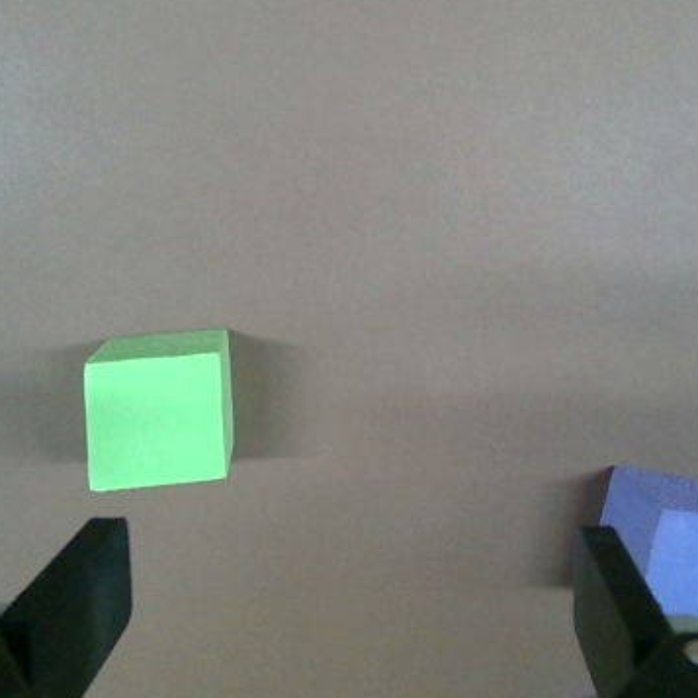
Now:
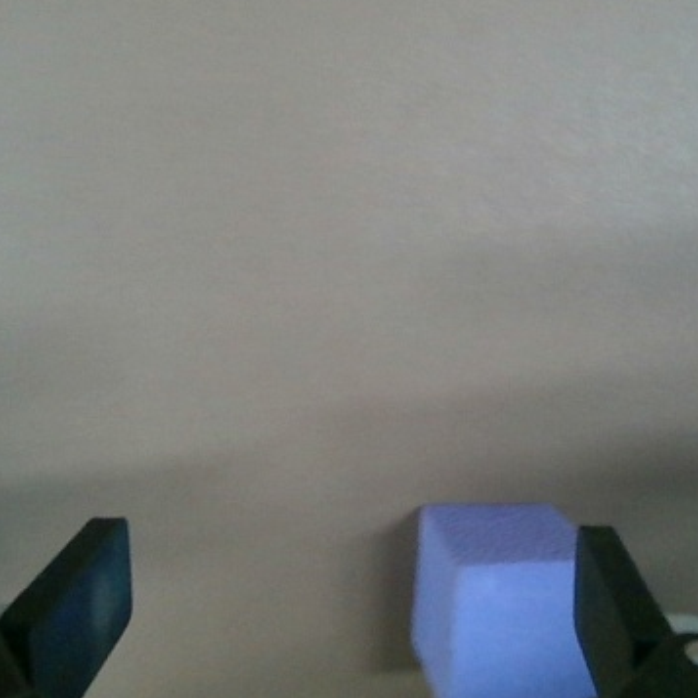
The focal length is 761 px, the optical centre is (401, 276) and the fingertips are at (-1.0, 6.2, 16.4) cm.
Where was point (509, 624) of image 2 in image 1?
[688, 555]
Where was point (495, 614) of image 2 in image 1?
[680, 547]
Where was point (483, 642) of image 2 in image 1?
[670, 565]
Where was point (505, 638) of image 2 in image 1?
[686, 564]
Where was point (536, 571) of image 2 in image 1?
out of view
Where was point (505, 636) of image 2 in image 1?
[686, 563]
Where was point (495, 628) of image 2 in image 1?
[679, 556]
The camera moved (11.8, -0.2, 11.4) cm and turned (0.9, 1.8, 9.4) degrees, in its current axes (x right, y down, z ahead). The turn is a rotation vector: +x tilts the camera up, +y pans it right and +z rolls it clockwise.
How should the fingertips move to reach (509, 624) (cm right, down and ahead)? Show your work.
Same point in image 1: (688, 555)
Lens distortion: small
With the camera's turn undone = (688, 555) rotated by (-0.9, -1.8, -9.4) degrees = (705, 517)
Shift in x = 705 - 509 = 196 px
Pixels from centre = 705 - 401 = 304 px
Depth = (focal length * move right - pixels from centre * move ahead) / shift = (761 * 11.8 - 304 * 11.4) / 196 = (8979.8 - 3465.6) / 196 = 5514.2 / 196 = 28.1 cm
Right of the camera ≈ 4.0 cm
Down from the camera ≈ 13.0 cm
From the fingertips = (right, down, depth) - fingertips = (4.0, 13.0, 28.1) - (-1.0, 6.2, 16.4) = (5.0, 6.8, 11.7) cm
Would closing now pinch that exact spot? no
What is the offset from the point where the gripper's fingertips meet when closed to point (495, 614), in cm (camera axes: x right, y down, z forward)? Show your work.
Same point in image 1: (680, 547)
Lens distortion: small
With the camera's turn undone = (680, 547) rotated by (-0.9, -1.8, -9.4) degrees = (696, 510)
Shift in x = 696 - 495 = 201 px
Pixels from centre = 696 - 401 = 295 px
Depth = (focal length * move right - pixels from centre * move ahead) / shift = (761 * 11.8 - 295 * 11.4) / 201 = (8979.8 - 3363) / 201 = 5616.8 / 201 = 27.9 cm
Right of the camera ≈ 3.5 cm
Down from the camera ≈ 12.6 cm
From the fingertips = (right, down, depth) - fingertips = (3.5, 12.6, 27.9) - (-1.0, 6.2, 16.4) = (4.5, 6.4, 11.5) cm
Would closing now pinch that exact spot? no
